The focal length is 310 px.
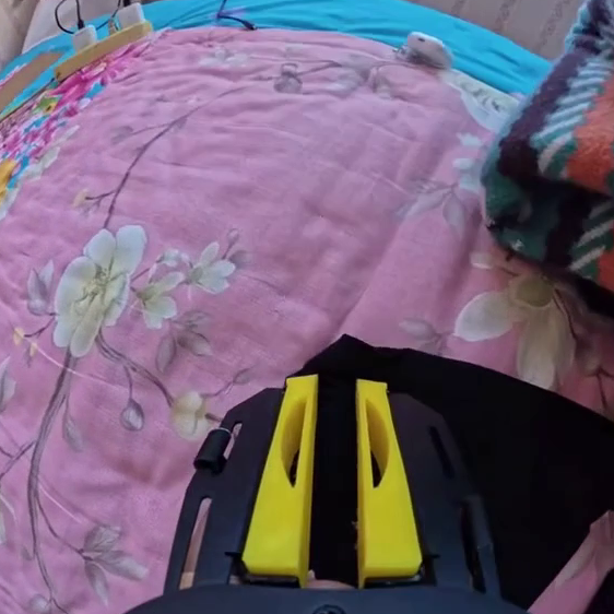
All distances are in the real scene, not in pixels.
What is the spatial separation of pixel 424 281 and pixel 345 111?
0.17 m

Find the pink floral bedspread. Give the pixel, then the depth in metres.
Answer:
(196, 203), 0.207 metres

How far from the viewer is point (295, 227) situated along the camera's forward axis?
7.69 inches

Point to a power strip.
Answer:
[102, 51]

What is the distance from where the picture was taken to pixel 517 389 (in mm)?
146

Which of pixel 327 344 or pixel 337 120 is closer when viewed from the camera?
pixel 327 344

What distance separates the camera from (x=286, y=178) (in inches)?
8.35

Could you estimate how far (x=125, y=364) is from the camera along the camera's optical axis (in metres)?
0.17

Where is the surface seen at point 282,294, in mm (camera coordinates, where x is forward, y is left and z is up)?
(178, 14, 7)

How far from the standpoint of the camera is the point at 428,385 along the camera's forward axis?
0.16 m

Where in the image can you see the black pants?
(512, 456)

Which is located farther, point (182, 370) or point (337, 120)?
point (337, 120)

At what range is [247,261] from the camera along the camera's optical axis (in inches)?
7.36

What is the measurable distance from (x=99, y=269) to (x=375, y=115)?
0.799 feet

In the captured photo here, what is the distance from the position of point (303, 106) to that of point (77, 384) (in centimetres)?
27.1

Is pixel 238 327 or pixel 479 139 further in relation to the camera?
pixel 479 139

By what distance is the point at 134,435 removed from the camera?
15.0cm

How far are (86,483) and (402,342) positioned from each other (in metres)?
0.21

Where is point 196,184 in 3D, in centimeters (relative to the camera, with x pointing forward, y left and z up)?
(21.5, 8.1, 9.2)

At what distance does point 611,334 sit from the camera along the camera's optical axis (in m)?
0.16
